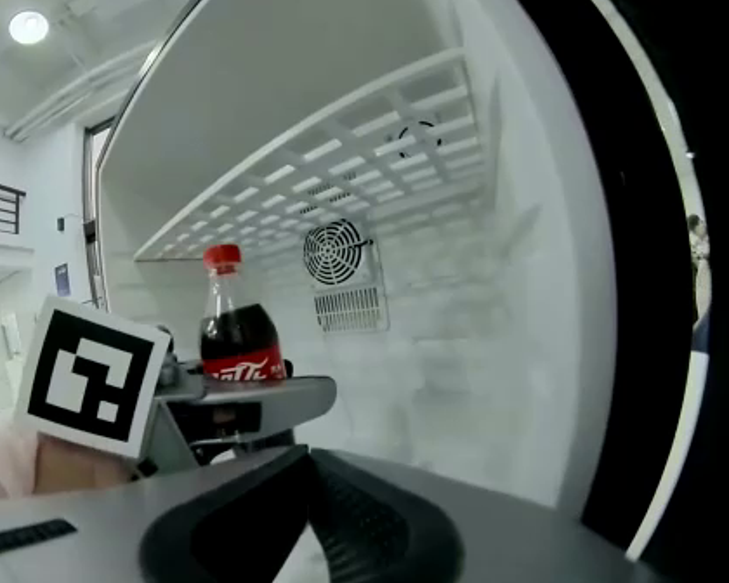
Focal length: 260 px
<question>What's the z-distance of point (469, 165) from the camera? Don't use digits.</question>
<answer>twenty centimetres</answer>
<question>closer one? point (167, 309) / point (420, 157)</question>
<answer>point (420, 157)</answer>
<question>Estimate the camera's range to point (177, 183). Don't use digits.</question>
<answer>twenty-seven centimetres</answer>
